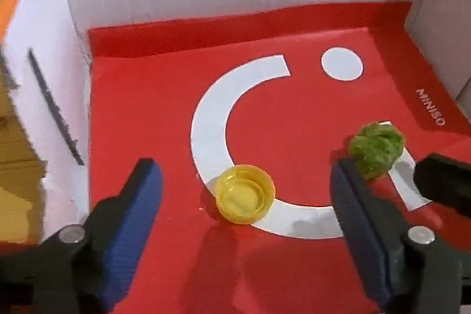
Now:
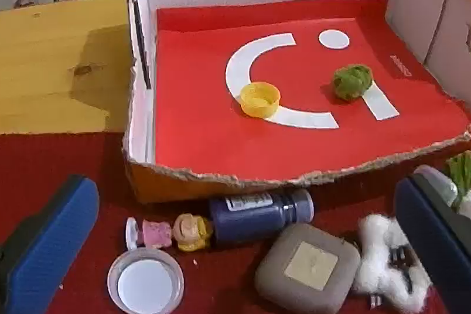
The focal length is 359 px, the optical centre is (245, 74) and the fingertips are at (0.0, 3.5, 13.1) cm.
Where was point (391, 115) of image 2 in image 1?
[426, 201]
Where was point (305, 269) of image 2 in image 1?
out of view
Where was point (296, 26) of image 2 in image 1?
[290, 43]
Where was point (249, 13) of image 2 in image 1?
[223, 27]
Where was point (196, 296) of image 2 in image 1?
out of view
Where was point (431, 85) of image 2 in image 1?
[469, 139]
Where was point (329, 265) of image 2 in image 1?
out of view
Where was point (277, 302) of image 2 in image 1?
out of view
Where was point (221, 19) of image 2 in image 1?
[184, 37]
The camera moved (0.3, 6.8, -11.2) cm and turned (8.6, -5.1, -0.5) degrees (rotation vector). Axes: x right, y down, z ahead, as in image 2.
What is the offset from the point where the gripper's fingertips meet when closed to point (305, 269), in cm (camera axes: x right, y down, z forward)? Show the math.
Match in image 1: out of view, so can't triangulate
Depth ~ 16.4 cm
Right of the camera ~ 3.1 cm
Down from the camera ~ 10.0 cm
Offset = (right, down, depth) - fingertips = (3.1, 10.0, 16.4) - (0.0, 3.5, 13.1) = (3.1, 6.5, 3.3) cm
Would closing now pinch that exact spot? no
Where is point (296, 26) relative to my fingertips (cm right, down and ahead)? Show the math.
Match in image 1: (290, 43)
Lens distortion: small
Without the rotation = (290, 43) rotated by (-8.6, 5.1, 0.5) degrees = (323, 98)
Parallax in y = 98 - 26 = 72 px
Pixels from centre = 98 - 74 = 24 px
Depth = (focal length * move down - pixels from centre * move ahead) / parallax = (359 * 6.8 - 24 * (-11.2)) / 72 = (2441.2 - (-268.8)) / 72 = 2710 / 72 = 37.6 cm
Right of the camera = (x - centre x) * depth / focal length = (296 - 245) * 37.6 / 359 = 5.3 cm
Down from the camera = (y - centre y) * depth / focal length = (26 - 74) * 37.6 / 359 = -5.0 cm
Offset = (right, down, depth) - fingertips = (5.3, -5.0, 37.6) - (0.0, 3.5, 13.1) = (5.3, -8.5, 24.5) cm
Would closing now pinch that exact spot? no
